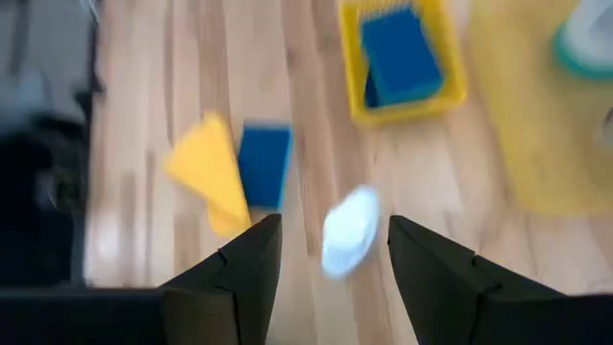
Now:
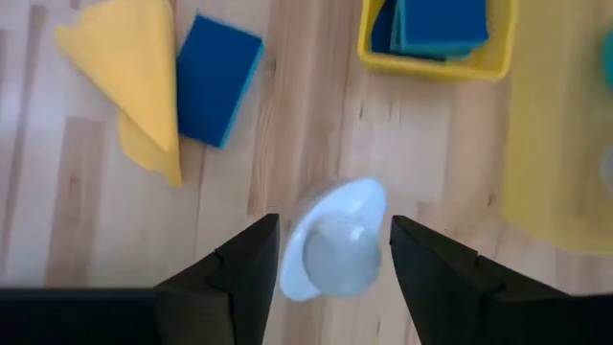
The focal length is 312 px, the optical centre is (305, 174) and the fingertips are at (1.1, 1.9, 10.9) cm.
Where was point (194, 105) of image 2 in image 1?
[254, 184]
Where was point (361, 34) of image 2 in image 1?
[351, 101]
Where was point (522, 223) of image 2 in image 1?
[544, 209]
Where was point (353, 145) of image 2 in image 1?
[376, 184]
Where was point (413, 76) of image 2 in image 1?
[408, 120]
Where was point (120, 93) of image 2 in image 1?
[206, 189]
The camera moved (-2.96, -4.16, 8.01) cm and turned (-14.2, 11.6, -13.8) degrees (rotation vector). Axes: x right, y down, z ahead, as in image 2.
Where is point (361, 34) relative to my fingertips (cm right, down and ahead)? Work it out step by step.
Match in image 1: (351, 101)
Lens distortion: small
Without the rotation = (351, 101) rotated by (14.2, -11.6, 13.8) degrees = (316, 22)
Disparity in x = 316 - 361 = -45 px
Pixels from centre = 316 - 305 = 11 px
Depth = (focal length * move right - pixels from centre * move ahead) / disparity = (312 * (-2.96) - 11 * 8.01) / (-45) = (-923.52 - 88.11) / (-45) = -1011.63 / (-45) = 22.5 cm
Right of the camera = (x - centre x) * depth / focal length = (361 - 305) * 22.5 / 312 = 4.0 cm
Down from the camera = (y - centre y) * depth / focal length = (34 - 174) * 22.5 / 312 = -10.1 cm
From the fingertips = (right, down, depth) - fingertips = (4.0, -10.1, 22.5) - (1.1, 1.9, 10.9) = (2.9, -12.0, 11.6) cm
Between the fingers? no
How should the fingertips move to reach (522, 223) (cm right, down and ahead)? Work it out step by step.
Match in image 1: (544, 209)
Lens distortion: small
Without the rotation = (544, 209) rotated by (14.2, -11.6, 13.8) degrees = (450, 174)
Disparity in x = 450 - 522 = -72 px
Pixels from centre = 450 - 305 = 145 px
Depth = (focal length * move right - pixels from centre * move ahead) / disparity = (312 * (-2.96) - 145 * 8.01) / (-72) = (-923.52 - 1161.45) / (-72) = -2084.97 / (-72) = 29.0 cm
Right of the camera: about 20.4 cm
Down from the camera: about 4.6 cm
From the fingertips = (right, down, depth) - fingertips = (20.4, 4.6, 29.0) - (1.1, 1.9, 10.9) = (19.3, 2.7, 18.1) cm
Between the fingers? no
